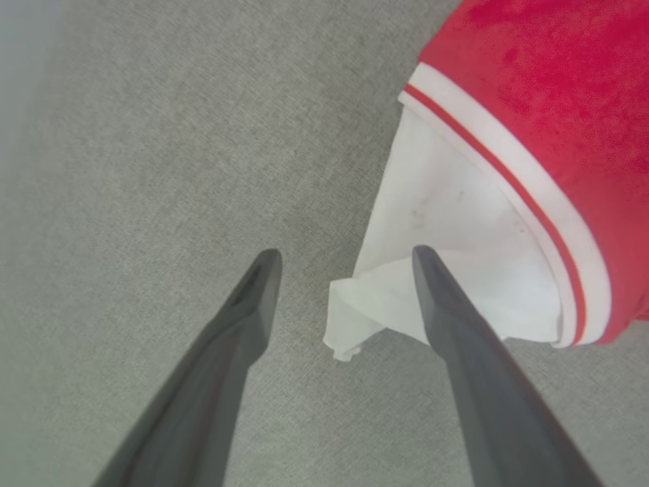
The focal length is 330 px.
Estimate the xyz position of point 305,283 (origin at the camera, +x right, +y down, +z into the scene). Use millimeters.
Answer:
(-9, 21, 176)

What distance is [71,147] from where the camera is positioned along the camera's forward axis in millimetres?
213

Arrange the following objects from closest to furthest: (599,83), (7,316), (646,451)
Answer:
1. (599,83)
2. (646,451)
3. (7,316)

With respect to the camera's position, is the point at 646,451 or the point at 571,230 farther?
the point at 646,451

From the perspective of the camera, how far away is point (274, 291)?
9.7 centimetres

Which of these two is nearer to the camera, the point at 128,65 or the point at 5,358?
the point at 128,65

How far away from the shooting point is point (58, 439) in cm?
26.0

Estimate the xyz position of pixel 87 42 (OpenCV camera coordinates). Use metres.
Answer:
(-0.141, -0.119, 0.201)

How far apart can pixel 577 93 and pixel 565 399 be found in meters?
0.149

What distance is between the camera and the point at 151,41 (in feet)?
0.604

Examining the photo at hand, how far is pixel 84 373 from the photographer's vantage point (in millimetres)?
237

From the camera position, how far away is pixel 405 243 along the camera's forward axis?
15.2 centimetres

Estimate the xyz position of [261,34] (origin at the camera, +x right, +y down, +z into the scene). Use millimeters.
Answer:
(-31, -104, 162)

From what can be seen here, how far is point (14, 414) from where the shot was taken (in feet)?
0.898

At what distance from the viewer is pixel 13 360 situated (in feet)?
0.858

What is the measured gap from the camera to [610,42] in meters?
0.110

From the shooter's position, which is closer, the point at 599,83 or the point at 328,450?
the point at 599,83

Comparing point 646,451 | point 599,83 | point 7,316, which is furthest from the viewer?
point 7,316

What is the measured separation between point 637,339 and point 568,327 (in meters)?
0.055

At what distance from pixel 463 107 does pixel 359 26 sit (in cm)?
6.3

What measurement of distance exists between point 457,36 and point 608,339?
0.483 feet

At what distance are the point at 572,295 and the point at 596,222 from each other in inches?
1.24

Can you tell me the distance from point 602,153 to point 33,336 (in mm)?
356
